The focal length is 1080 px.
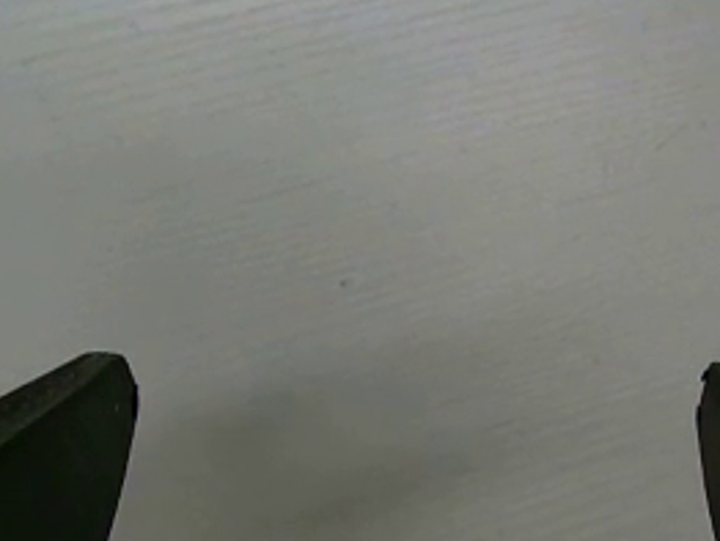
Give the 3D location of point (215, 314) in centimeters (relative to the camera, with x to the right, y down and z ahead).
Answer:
(-3.9, 1.2, 29.9)

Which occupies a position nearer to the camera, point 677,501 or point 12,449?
point 12,449

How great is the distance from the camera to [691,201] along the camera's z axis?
302 millimetres

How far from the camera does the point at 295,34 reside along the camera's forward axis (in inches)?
11.44

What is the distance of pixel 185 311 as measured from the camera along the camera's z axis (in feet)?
0.98

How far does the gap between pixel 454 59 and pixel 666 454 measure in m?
0.13

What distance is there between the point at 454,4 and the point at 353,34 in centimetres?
2.9

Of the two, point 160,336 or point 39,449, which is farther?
point 160,336

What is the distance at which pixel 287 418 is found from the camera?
303 millimetres

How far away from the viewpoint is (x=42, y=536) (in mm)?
123

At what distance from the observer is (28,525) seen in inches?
4.71

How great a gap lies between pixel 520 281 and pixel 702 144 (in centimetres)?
6.5

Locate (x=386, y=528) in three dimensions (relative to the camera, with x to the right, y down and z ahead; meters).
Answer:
(0.008, 0.074, 0.309)

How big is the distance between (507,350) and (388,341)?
3.4cm

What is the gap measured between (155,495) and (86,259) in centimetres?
6.8

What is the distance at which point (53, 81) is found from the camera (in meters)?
0.29

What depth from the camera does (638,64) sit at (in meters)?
0.30

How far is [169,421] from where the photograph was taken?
0.30 metres

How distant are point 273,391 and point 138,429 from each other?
3.8 cm

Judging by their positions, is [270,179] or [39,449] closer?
[39,449]

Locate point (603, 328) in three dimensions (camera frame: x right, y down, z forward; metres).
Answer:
(0.070, 0.017, 0.305)
